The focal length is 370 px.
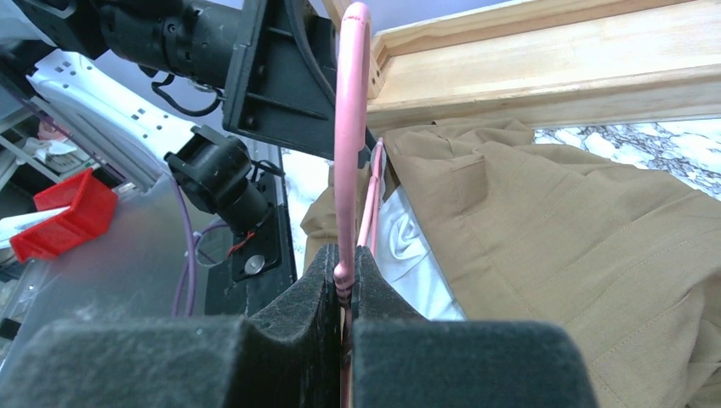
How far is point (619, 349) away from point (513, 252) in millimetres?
105

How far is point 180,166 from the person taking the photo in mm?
418

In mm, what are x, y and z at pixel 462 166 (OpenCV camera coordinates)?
(83, -33, 307)

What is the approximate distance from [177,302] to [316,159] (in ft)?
0.93

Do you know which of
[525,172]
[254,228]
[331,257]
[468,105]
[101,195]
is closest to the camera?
[331,257]

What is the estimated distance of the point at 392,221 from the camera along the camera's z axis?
34.4 centimetres

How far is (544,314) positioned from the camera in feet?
0.83

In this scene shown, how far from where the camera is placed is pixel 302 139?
22.5 centimetres

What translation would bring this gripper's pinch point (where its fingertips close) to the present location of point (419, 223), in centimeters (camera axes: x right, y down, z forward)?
(5.0, -0.5, 14.4)

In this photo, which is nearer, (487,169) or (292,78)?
(292,78)

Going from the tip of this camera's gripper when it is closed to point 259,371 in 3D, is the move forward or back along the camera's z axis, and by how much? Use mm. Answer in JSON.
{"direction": "back", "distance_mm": 109}

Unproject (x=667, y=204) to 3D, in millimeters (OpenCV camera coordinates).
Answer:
(224, -1, 268)

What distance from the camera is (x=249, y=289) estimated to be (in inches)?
17.94

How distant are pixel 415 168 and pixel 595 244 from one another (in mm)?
149

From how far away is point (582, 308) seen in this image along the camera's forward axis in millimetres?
237

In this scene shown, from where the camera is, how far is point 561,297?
0.26m

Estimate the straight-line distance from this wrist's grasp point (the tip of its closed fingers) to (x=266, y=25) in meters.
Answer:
0.14

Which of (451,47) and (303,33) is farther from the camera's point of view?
(451,47)

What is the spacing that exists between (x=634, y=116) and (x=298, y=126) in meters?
0.36

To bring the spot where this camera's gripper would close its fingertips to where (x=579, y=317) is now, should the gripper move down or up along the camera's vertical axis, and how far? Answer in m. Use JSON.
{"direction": "down", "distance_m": 0.052}

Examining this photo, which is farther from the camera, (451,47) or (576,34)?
(451,47)

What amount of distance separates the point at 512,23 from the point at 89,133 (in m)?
0.73

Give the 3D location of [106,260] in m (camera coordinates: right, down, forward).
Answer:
(-0.447, 0.095, 0.638)

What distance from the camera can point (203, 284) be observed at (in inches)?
19.59

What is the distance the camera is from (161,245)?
600mm

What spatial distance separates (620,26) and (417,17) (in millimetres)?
329

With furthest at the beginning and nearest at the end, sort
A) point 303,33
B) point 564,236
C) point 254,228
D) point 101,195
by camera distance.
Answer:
point 101,195, point 254,228, point 564,236, point 303,33
